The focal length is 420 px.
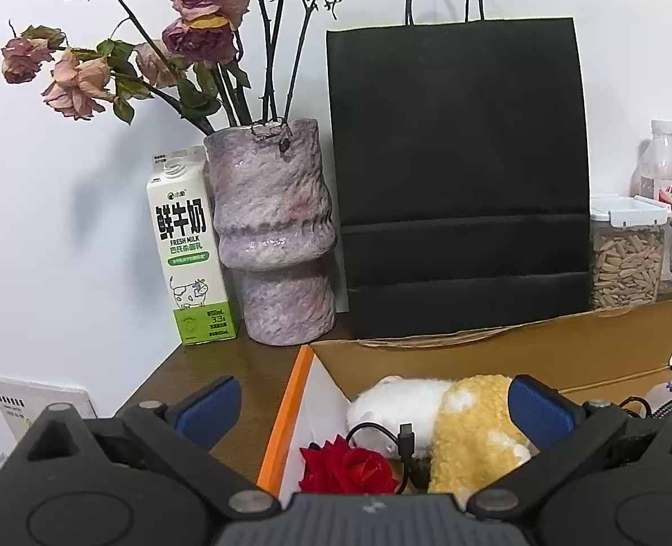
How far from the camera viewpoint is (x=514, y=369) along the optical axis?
0.968ft

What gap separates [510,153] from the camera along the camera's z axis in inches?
14.57

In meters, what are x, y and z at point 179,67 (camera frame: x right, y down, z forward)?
(-0.173, -0.219, 0.392)

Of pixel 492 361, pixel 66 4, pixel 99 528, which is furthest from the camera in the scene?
pixel 66 4

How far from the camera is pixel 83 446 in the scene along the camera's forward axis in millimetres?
72

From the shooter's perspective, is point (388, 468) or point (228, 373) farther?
point (228, 373)

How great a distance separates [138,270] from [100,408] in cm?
34.5

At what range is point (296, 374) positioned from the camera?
0.259m

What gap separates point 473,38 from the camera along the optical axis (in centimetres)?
34.8

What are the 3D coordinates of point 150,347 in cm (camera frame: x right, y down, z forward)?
(-31.2, 12.3, 64.9)

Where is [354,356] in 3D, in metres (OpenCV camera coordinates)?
(0.013, 0.061, 0.302)

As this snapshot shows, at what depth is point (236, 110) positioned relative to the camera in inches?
15.62

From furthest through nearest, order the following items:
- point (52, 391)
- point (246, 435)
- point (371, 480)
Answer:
point (52, 391) > point (246, 435) > point (371, 480)

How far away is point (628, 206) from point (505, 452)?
34.9 centimetres

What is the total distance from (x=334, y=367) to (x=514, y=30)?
35.3cm

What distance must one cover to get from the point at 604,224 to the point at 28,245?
0.908m

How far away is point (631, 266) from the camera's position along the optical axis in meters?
0.379

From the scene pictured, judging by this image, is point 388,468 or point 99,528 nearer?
point 99,528

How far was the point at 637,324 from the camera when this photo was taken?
274 millimetres

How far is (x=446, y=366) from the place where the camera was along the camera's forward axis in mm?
297

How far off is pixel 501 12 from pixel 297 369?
18.58 inches

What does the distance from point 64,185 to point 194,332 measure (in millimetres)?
370

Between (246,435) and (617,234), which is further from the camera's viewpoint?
(617,234)
